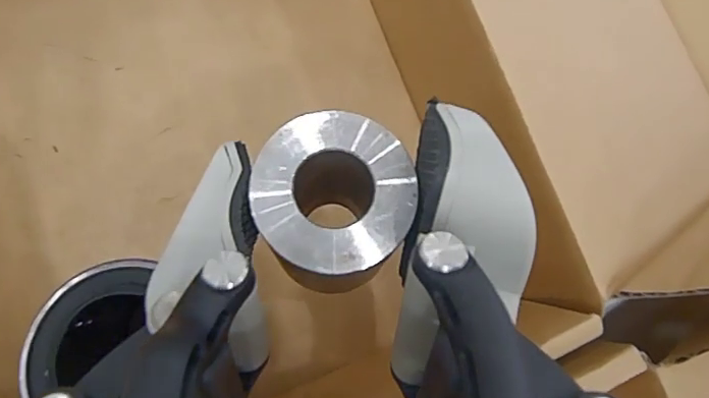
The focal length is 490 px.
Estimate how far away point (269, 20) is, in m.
0.22
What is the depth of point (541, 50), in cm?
17.5
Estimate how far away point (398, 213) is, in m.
0.11
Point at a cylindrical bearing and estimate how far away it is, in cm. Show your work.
Pixel: (333, 155)
Edge pixels: (270, 139), (394, 252)
Apparent size = sqrt((394 - 270)^2 + (252 - 139)^2) = 168 px
Physical size ≈ 3.9 cm
Depth = focal length * physical size / apparent size = 490 * 3.9 / 168 = 11.4 cm
